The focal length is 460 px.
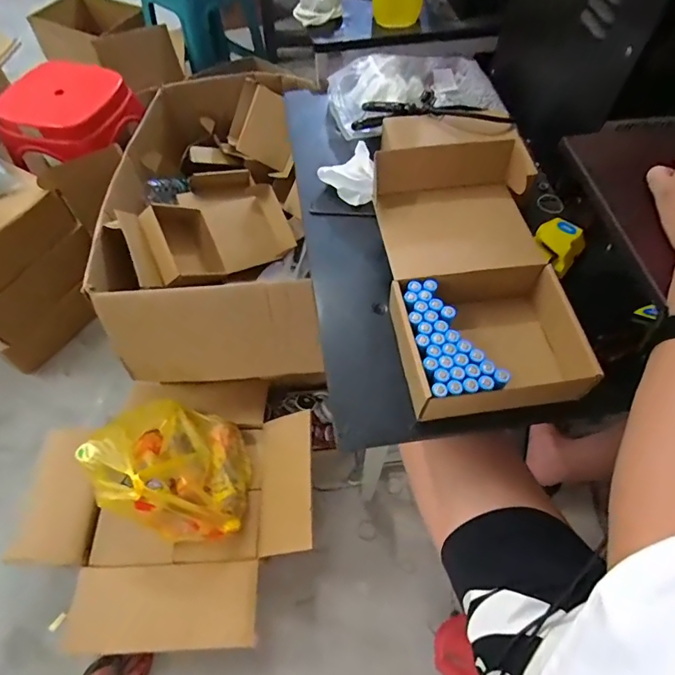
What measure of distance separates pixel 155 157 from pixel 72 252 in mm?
326

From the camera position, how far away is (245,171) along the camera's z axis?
3.550 feet

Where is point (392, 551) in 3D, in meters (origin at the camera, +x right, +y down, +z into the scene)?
(0.123, 0.480, 1.022)

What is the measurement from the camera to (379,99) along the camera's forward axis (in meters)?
0.627

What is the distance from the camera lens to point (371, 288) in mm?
518

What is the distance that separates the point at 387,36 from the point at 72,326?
1.059 meters

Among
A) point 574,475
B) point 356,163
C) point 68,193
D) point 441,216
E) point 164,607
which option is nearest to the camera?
point 441,216

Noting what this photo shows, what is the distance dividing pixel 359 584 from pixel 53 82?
1.358 meters

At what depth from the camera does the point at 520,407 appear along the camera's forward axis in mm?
444

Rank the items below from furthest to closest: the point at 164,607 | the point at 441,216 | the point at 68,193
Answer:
1. the point at 68,193
2. the point at 164,607
3. the point at 441,216

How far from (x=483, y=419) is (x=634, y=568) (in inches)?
8.54

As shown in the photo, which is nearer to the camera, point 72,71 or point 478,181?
point 478,181

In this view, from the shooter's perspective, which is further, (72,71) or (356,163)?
(72,71)

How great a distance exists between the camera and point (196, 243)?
96.8 cm

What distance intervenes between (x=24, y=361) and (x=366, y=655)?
3.548 ft

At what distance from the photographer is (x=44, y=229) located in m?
1.081

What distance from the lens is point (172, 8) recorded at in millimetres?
1463

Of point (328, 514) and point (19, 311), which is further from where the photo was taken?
point (19, 311)

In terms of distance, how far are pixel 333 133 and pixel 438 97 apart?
0.505 ft

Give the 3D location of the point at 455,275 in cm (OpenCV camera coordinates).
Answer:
(12.0, -6.3, 46.5)

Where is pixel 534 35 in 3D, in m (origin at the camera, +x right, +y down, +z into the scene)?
(0.292, -0.447, 0.675)

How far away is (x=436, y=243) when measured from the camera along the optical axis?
19.76 inches

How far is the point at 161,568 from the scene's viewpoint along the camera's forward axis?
88.6 centimetres
